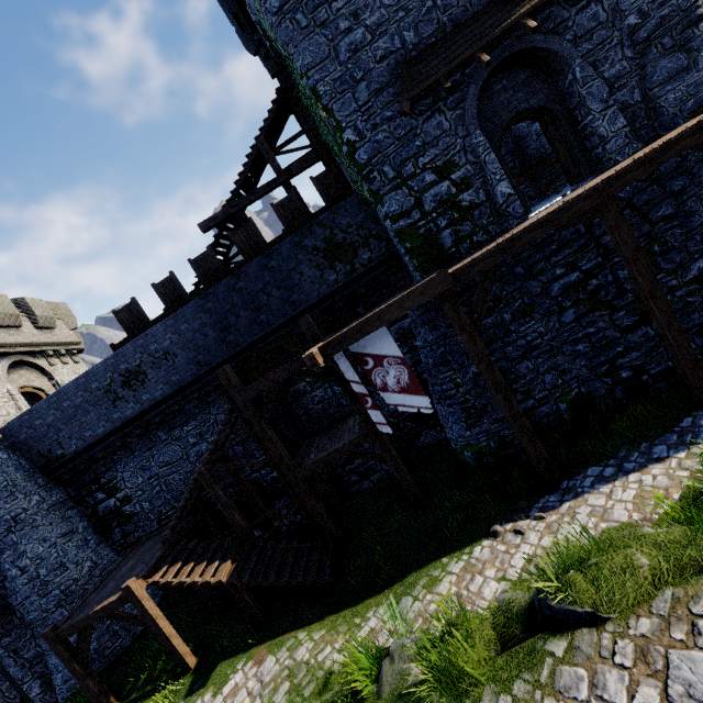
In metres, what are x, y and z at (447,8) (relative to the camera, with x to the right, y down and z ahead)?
(2.69, -9.62, 9.85)

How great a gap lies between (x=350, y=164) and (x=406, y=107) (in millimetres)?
2334

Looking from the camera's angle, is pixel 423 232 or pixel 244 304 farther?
pixel 244 304

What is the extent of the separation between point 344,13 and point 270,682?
57.9 ft

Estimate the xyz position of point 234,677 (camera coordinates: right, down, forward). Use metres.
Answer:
(-2.99, 8.32, 8.98)

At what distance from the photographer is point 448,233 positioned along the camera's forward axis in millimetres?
10906

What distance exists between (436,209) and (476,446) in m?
7.33

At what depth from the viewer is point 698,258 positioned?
9.72 m

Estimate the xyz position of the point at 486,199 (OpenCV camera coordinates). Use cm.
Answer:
(407, -460, 1062)

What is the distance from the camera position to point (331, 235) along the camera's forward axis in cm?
1320

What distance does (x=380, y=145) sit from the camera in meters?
10.7

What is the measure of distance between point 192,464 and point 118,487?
3.57m

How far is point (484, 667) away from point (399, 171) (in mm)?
11455

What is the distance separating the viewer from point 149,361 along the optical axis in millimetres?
14078

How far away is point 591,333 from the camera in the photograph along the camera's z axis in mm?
10094

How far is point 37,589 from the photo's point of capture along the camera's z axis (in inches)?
509

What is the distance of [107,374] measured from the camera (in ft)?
46.6

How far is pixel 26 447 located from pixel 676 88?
2543cm

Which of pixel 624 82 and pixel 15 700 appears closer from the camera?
pixel 624 82

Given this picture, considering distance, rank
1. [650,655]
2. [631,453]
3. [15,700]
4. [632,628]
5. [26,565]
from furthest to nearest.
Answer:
[15,700] > [26,565] > [631,453] > [632,628] > [650,655]

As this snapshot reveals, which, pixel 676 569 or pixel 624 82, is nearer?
pixel 676 569

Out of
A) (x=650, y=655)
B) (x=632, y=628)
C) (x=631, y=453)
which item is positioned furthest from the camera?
(x=631, y=453)

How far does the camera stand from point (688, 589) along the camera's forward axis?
12.5 ft
